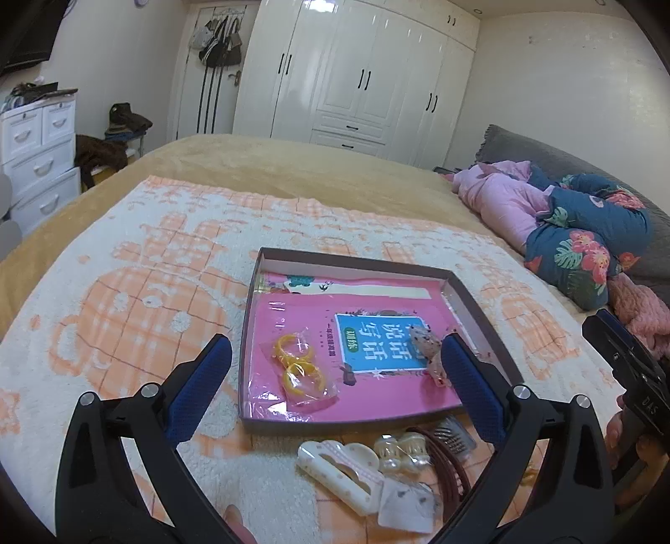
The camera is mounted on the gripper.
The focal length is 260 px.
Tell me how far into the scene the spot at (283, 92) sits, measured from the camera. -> 80.5 in.
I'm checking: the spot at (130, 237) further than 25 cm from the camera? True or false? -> True.
